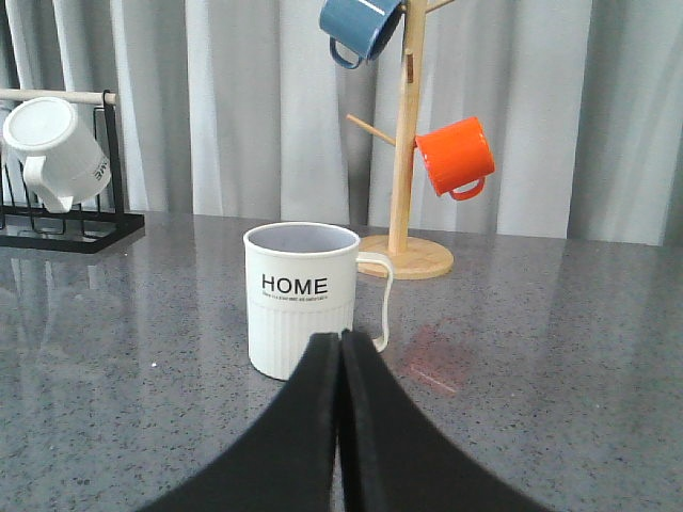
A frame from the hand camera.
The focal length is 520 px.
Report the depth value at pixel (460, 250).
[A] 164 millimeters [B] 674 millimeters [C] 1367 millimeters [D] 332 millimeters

[B] 674 millimeters

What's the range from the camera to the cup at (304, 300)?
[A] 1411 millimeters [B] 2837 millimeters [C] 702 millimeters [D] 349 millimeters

[D] 349 millimeters

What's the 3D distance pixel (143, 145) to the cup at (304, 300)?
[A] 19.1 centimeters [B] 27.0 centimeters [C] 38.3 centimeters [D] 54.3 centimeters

[D] 54.3 centimeters

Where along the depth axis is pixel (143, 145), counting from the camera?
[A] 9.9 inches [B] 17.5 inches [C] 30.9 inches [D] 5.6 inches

[C] 30.9 inches

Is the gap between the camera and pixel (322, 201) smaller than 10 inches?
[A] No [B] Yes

[A] No

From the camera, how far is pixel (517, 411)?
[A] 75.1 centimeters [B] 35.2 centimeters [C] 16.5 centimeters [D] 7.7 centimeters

[B] 35.2 centimeters

